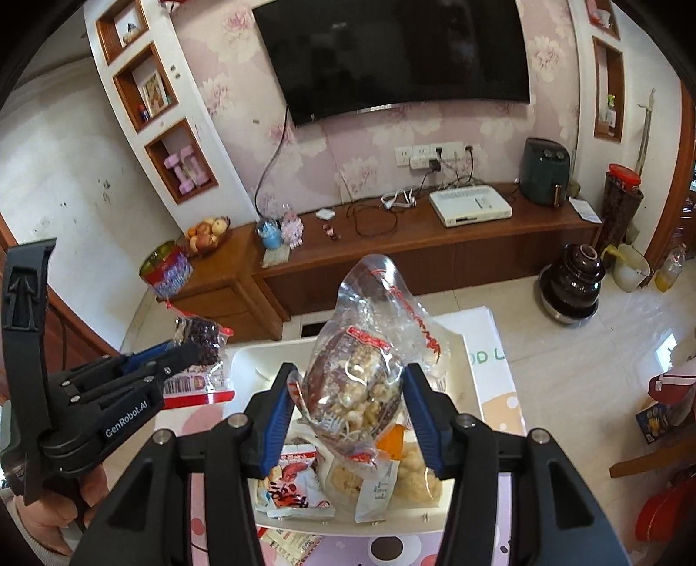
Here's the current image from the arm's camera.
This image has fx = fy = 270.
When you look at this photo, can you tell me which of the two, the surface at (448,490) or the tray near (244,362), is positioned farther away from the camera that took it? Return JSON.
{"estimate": "tray near (244,362)"}

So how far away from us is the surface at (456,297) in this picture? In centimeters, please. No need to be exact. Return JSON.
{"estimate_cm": 119}

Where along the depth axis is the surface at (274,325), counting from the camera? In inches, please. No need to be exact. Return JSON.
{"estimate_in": 49}

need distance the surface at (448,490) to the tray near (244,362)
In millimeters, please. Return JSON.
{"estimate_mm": 324}

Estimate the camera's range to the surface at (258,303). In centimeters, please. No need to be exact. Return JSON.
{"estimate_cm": 111}

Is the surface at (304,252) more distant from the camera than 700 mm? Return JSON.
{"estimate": true}

